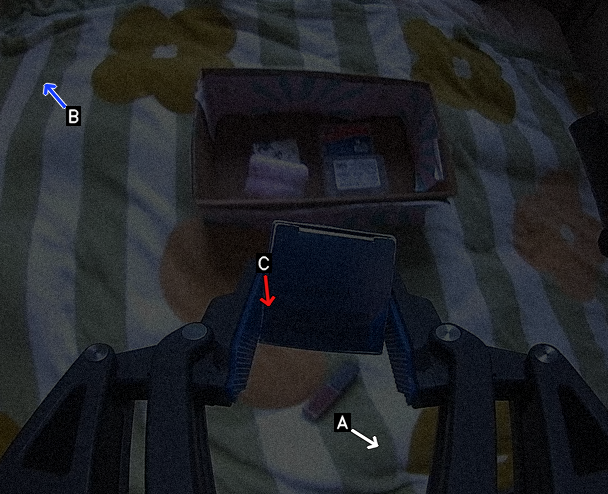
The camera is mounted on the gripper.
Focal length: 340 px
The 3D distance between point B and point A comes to 0.741 m.
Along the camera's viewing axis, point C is 0.103 m out.
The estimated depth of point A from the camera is 0.363 m.
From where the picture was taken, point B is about 0.412 m away.
